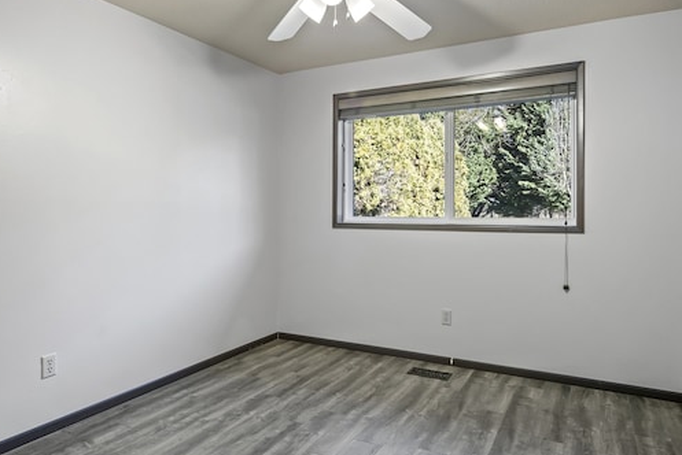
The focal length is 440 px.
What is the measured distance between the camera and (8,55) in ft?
7.62

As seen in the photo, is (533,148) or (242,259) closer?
(533,148)

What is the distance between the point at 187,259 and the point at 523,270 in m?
2.42

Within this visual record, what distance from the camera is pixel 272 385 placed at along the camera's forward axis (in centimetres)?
300

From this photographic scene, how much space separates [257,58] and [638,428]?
3685mm

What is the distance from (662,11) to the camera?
8.56 ft

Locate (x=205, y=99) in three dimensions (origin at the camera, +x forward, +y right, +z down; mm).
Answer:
(3403, -999, -945)

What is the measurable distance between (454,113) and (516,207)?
90 cm

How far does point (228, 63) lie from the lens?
360 centimetres

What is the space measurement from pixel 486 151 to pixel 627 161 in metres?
0.96

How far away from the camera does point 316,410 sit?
259 centimetres

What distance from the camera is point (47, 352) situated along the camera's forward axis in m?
2.43

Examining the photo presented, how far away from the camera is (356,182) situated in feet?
12.9

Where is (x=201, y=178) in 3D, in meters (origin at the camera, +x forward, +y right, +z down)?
(3.37, -1.03, -0.35)

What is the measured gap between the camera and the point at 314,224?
13.0 feet

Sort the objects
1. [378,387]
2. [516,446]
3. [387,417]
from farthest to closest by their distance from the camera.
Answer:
[378,387], [387,417], [516,446]

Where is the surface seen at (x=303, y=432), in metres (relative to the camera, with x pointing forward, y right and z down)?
(2.32, -0.20, 1.11)

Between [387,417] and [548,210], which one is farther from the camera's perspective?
[548,210]

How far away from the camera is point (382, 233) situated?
11.9ft

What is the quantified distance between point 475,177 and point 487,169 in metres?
0.11

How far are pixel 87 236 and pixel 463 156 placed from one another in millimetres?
2603

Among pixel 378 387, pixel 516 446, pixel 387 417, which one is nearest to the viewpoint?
pixel 516 446

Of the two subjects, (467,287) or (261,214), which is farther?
(261,214)
